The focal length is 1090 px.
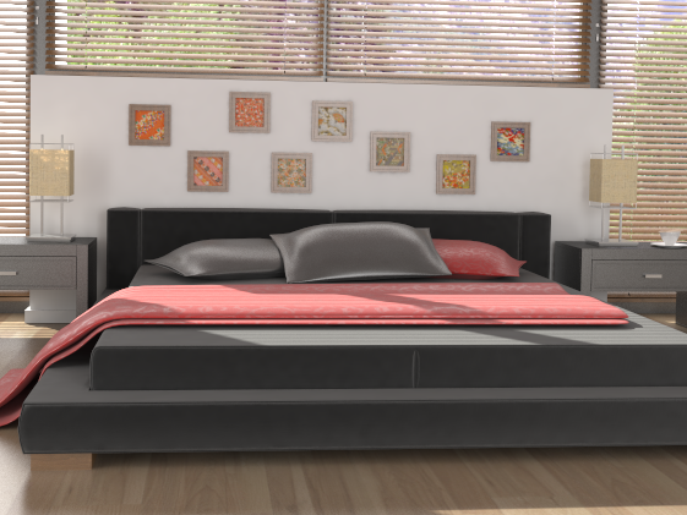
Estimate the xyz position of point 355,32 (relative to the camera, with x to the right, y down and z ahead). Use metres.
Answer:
(0.06, -1.17, 5.61)

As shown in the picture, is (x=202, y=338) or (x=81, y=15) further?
(x=81, y=15)

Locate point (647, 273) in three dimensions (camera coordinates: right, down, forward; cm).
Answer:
(144, 7, 518)

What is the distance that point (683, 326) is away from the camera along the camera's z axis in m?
5.53

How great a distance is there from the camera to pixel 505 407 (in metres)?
3.05

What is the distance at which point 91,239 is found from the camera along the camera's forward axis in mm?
5124

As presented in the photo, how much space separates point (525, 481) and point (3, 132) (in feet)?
11.7

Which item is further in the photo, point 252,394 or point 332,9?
point 332,9

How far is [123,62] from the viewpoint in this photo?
5.46 m

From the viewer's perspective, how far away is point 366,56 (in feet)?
18.6

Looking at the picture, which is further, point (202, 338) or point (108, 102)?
point (108, 102)

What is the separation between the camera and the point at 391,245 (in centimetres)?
467

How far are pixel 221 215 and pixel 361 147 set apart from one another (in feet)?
2.61

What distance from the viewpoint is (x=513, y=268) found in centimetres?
480

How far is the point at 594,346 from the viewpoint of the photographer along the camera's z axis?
10.6ft

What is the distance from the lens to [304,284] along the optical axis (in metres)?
4.19

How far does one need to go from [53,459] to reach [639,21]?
413 centimetres

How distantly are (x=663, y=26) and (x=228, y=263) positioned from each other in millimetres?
2875

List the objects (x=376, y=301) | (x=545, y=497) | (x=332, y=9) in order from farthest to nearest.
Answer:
1. (x=332, y=9)
2. (x=376, y=301)
3. (x=545, y=497)

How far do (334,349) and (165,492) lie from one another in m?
0.65

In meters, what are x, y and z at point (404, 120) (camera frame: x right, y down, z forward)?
(0.31, -0.69, 5.40)

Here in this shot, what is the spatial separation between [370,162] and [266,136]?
53 cm

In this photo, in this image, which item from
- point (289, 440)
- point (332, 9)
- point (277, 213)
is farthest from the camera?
point (332, 9)
